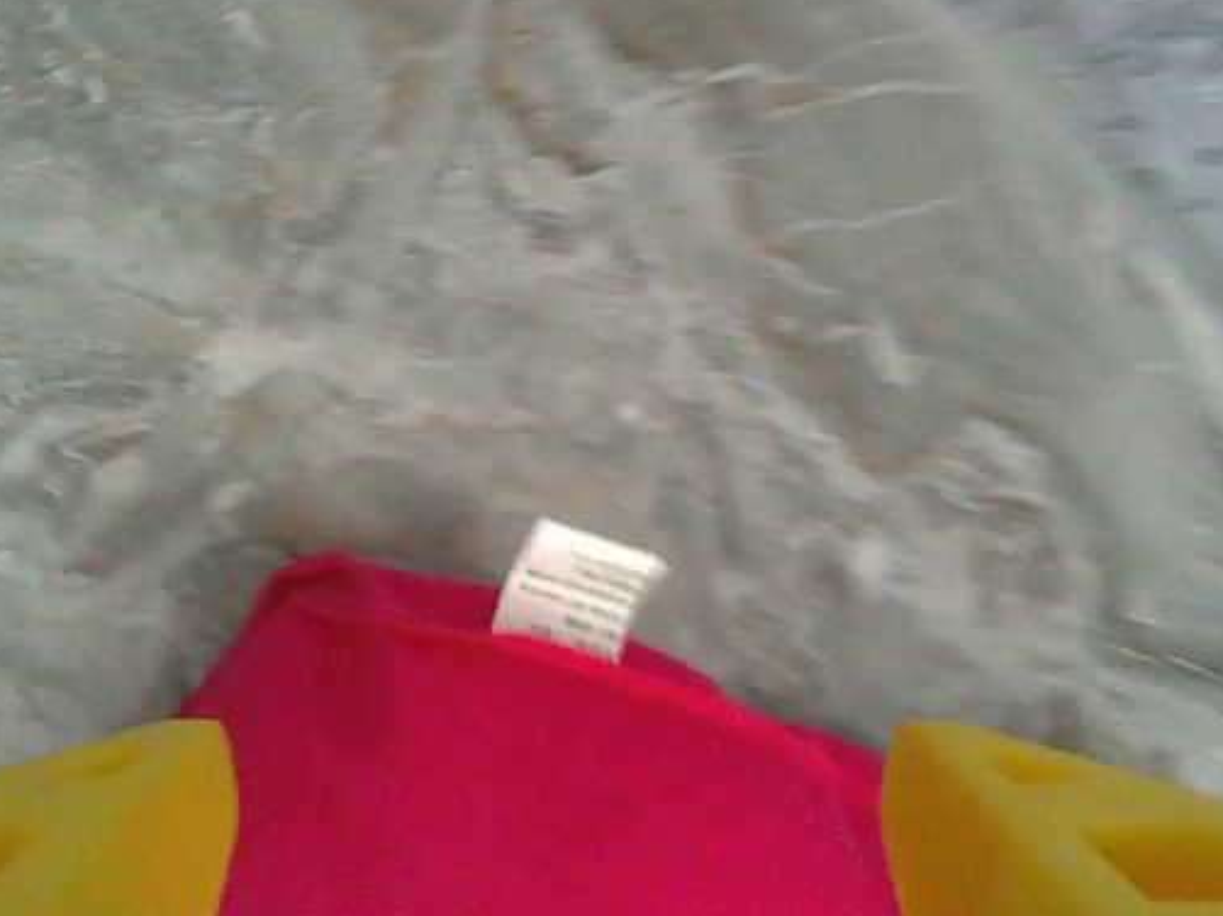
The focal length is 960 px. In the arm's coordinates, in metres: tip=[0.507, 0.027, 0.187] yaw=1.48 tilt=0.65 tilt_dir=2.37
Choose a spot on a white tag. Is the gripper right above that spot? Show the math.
White tag: at (578, 588)
Where the gripper would land: (301, 596)
Gap right in the picture ≈ 0.053 m
Gap up in the picture ≈ 0.003 m
Picture right, in the arm's axes = (cos(yaw), sin(yaw)) = (cos(1.48), sin(1.48)) = (0.091, 0.996)
Picture up, in the arm's axes = (-sin(yaw), cos(yaw)) = (-0.996, 0.091)
Move = gap right × picture right + gap up × picture up = 0.053 × (0.091, 0.996) + 0.003 × (-0.996, 0.091) = (0.002, 0.053) m
New position = tip + move = (0.507, 0.027) + (0.002, 0.053) = (0.509, 0.080) m
Length of the move = √(0.002² + 0.053²) = 0.053 m
Lined up (within 0.02 m)? 0.053 ≥ 0.02, so no
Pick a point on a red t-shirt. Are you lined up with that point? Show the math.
Red t-shirt: at (532, 866)
Where the gripper would land: (301, 596)
Gap right in the picture ≈ 0.035 m
Gap up in the picture ≈ -0.048 m
Picture right, in the arm's axes = (cos(yaw), sin(yaw)) = (cos(1.48), sin(1.48)) = (0.091, 0.996)
Picture up, in the arm's axes = (-sin(yaw), cos(yaw)) = (-0.996, 0.091)
Move = gap right × picture right + gap up × picture up = 0.035 × (0.091, 0.996) + (-0.048) × (-0.996, 0.091) = (0.051, 0.030) m
New position = tip + move = (0.507, 0.027) + (0.051, 0.030) = (0.558, 0.057) m
Length of the move = √(0.051² + 0.030²) = 0.059 m
Lined up (within 0.02 m)? 0.059 ≥ 0.02, so no
